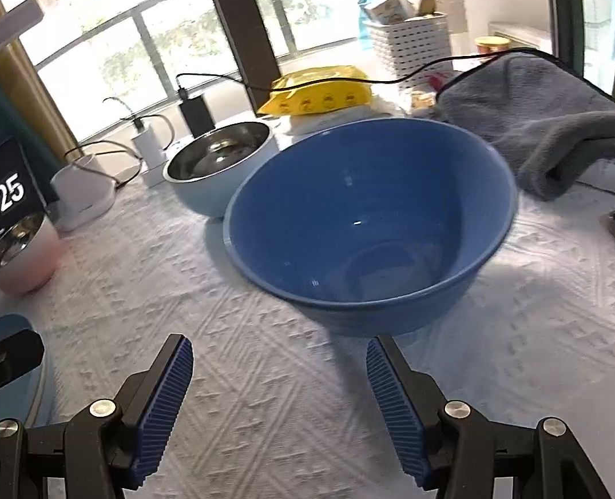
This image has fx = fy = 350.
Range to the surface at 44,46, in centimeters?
Approximately 133.1 centimeters.

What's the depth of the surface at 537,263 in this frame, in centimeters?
21.1 centimeters.

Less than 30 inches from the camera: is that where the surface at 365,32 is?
Yes.

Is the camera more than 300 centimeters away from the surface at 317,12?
No.

